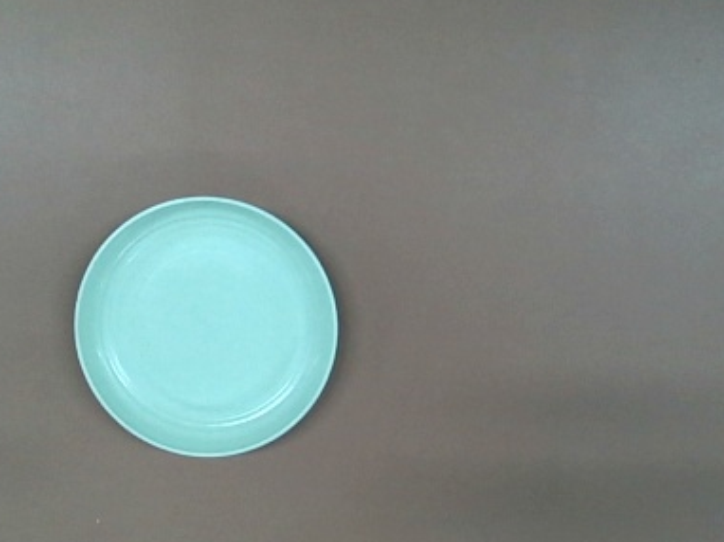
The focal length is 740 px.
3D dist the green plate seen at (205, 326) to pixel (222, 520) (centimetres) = 16.2
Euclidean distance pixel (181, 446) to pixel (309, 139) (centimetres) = 25.6
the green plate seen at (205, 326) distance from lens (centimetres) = 56.1
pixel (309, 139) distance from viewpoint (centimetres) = 55.9
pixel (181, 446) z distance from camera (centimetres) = 55.2
